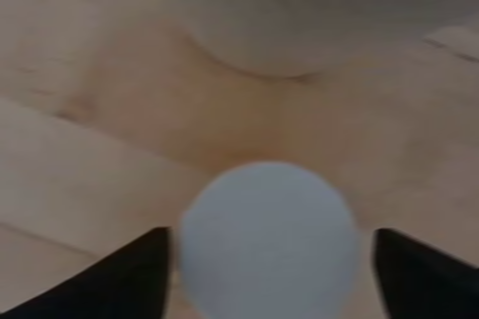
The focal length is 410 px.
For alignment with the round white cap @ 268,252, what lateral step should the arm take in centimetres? Left 0.4 centimetres.
